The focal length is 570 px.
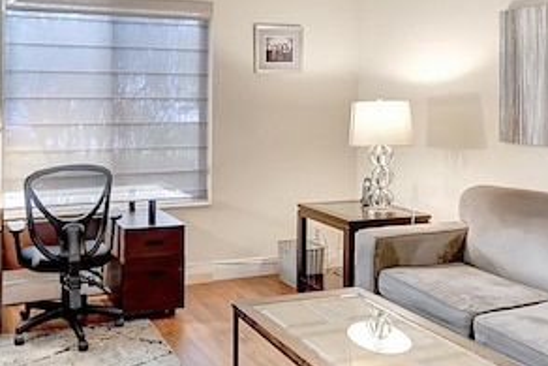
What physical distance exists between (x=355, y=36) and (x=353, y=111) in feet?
3.36

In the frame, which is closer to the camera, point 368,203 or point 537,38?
point 537,38

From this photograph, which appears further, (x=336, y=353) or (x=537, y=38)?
(x=537, y=38)

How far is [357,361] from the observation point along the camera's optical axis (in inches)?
86.9

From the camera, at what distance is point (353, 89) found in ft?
15.8

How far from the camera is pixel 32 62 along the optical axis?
3.53 meters

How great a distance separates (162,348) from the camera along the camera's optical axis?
10.2 ft

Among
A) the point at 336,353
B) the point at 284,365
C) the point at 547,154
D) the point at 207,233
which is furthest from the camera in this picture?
the point at 207,233

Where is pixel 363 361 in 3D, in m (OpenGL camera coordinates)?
(0.29, -0.63, -2.21)

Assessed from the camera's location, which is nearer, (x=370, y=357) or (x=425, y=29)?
(x=370, y=357)

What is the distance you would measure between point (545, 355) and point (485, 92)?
188 centimetres

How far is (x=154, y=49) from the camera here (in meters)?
3.99

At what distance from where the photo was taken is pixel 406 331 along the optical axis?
2.54 m

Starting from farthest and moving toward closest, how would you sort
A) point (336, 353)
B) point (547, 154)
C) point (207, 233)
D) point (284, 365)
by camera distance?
point (207, 233)
point (547, 154)
point (284, 365)
point (336, 353)

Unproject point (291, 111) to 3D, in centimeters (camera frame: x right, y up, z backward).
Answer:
(11, 56, -456)

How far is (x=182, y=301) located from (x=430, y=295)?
1.44 m

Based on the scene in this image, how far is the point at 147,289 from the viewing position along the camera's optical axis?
3.47m

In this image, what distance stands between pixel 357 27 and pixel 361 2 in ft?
0.64

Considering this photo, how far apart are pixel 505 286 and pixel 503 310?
0.35m

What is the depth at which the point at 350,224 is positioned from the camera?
12.1 feet

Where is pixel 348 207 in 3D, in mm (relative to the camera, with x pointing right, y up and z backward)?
(472, -155, -4168)

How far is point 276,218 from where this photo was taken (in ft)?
15.1

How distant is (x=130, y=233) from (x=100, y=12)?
1.54 meters
